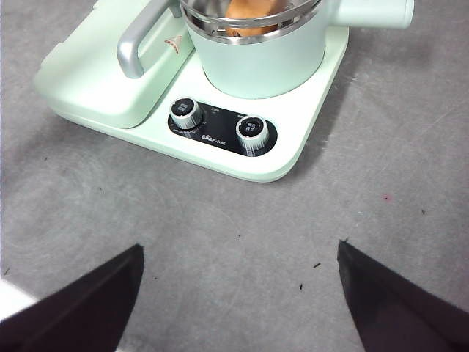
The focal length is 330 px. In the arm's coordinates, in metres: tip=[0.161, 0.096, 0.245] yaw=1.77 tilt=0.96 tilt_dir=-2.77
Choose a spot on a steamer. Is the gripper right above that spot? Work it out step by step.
Steamer: pixel (256, 61)
Going straight down, the gripper lands at: (296, 334)
Error right in the picture: about -0.011 m
Error up in the picture: about 0.235 m
Picture right, in the arm's axes = (cos(yaw), sin(yaw)) = (cos(1.77), sin(1.77)) = (-0.198, 0.980)
Picture up, in the arm's axes = (-sin(yaw), cos(yaw)) = (-0.980, -0.198)
Move = error right * picture right + error up * picture up = -0.011 * (-0.198, 0.980) + 0.235 * (-0.980, -0.198) = (-0.228, -0.057) m
New position = tip + move = (0.161, 0.096) + (-0.228, -0.057) = (-0.067, 0.039) m
Distance to move = sqrt((-0.228)^2 + (-0.057)^2) = 0.235 m
Lined up (within 0.02 m)? 0.235 >= 0.02, so no
